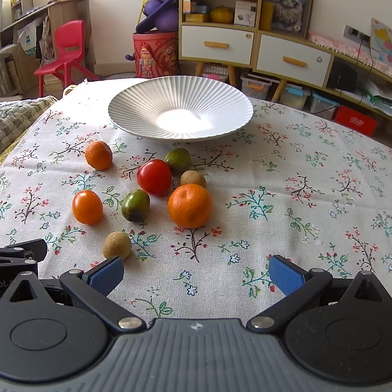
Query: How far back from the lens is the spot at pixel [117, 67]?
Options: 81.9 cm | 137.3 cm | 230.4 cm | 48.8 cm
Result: 137.3 cm
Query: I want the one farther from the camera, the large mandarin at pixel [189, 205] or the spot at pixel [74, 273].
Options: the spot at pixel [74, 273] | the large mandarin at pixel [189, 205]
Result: the large mandarin at pixel [189, 205]
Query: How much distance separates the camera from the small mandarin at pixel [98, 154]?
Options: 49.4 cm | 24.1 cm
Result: 24.1 cm
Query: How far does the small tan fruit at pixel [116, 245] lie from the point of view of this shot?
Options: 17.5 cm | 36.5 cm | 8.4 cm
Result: 17.5 cm
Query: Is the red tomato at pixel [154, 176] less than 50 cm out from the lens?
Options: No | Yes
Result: Yes
